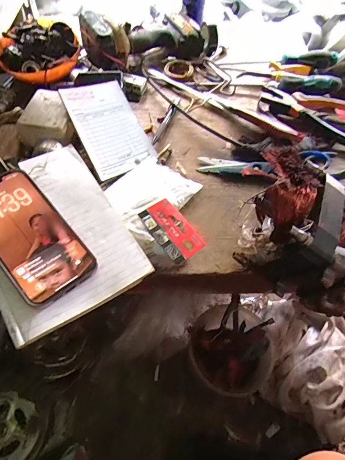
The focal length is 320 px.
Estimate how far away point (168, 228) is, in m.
0.376
